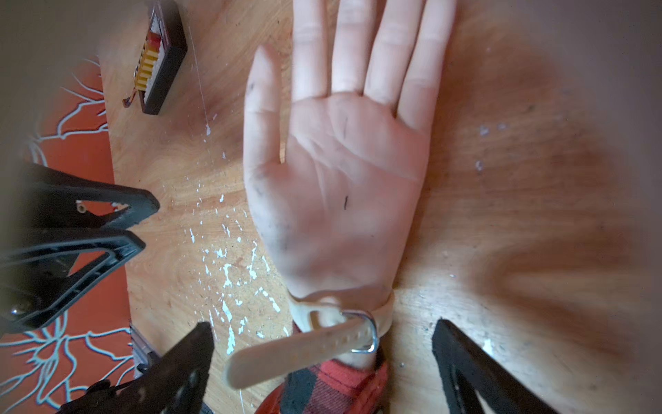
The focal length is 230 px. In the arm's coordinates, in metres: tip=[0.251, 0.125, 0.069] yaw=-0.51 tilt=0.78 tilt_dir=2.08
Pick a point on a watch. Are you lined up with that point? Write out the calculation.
Watch: pixel (322, 340)
Going straight down, the gripper lands at: (325, 334)
Error right in the image ≈ 0.003 m
Error up in the image ≈ 0.001 m
Image right, in the arm's axes = (cos(yaw), sin(yaw)) = (cos(-0.51), sin(-0.51)) = (0.873, -0.488)
Image up, in the arm's axes = (-sin(yaw), cos(yaw)) = (0.488, 0.873)
Move = error right × image right + error up × image up = 0.003 × (0.873, -0.488) + 0.001 × (0.488, 0.873) = (0.003, -0.001) m
New position = tip + move = (0.251, 0.125) + (0.003, -0.001) = (0.254, 0.124) m
Length of the move = √(0.003² + (-0.001)²) = 0.003 m
Lined up (within 0.02 m)? 0.003 < 0.02, so yes
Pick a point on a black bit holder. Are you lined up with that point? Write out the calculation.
Black bit holder: pixel (161, 61)
Going straight down, the gripper lands at: (325, 334)
Error right in the image ≈ -0.300 m
Error up in the image ≈ 0.198 m
Image right, in the arm's axes = (cos(yaw), sin(yaw)) = (cos(-0.51), sin(-0.51)) = (0.873, -0.488)
Image up, in the arm's axes = (-sin(yaw), cos(yaw)) = (0.488, 0.873)
Move = error right × image right + error up × image up = -0.300 × (0.873, -0.488) + 0.198 × (0.488, 0.873) = (-0.165, 0.319) m
New position = tip + move = (0.251, 0.125) + (-0.165, 0.319) = (0.086, 0.444) m
Length of the move = √((-0.165)² + 0.319²) = 0.359 m
Lined up (within 0.02 m)? 0.359 ≥ 0.02, so no
